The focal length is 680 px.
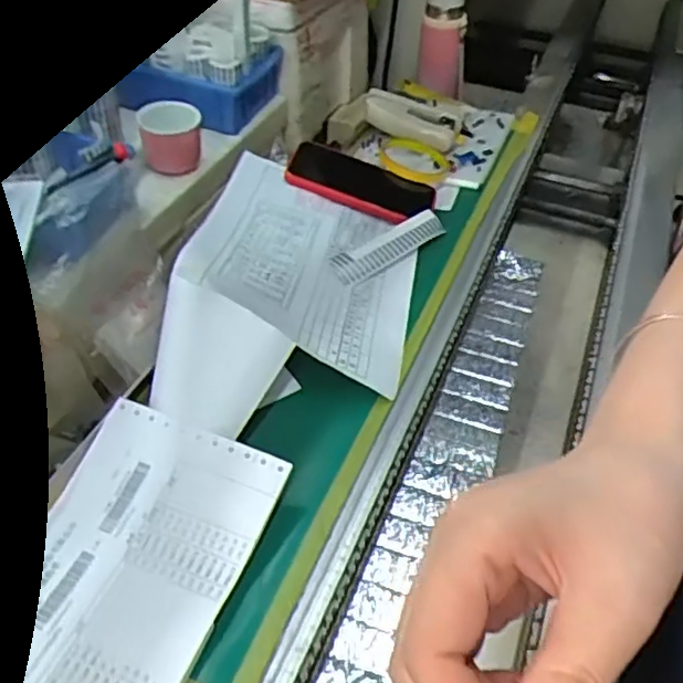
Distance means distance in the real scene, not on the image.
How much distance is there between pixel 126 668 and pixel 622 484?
30.9cm

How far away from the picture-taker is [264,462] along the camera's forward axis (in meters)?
0.47

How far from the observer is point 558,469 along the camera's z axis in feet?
0.71

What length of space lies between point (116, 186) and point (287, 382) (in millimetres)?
223

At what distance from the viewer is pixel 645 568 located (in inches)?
7.33

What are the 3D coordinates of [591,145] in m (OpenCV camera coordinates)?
(0.427, -0.334, 1.162)

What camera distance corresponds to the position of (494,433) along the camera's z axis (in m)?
0.67

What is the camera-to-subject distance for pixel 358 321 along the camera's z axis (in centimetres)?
60.0

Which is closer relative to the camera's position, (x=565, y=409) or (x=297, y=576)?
(x=297, y=576)

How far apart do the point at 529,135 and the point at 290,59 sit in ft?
1.06

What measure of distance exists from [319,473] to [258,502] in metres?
0.06

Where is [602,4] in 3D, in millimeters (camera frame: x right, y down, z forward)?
(546, -704, 1425)

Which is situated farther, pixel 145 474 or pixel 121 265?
pixel 121 265

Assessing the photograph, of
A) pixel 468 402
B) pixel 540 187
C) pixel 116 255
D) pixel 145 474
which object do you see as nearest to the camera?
pixel 145 474

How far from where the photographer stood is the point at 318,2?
83.8cm

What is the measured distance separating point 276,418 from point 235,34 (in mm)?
439

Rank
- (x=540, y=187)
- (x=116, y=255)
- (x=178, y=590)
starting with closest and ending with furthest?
(x=178, y=590) < (x=116, y=255) < (x=540, y=187)

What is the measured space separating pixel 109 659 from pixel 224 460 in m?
0.14

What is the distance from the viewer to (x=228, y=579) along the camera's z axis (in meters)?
0.42

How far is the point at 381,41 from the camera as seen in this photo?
112.7cm

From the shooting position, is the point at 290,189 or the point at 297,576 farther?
the point at 290,189

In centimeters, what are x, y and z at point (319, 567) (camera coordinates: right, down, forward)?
(-1.4, 14.7, 44.5)

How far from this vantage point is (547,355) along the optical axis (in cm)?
76.4
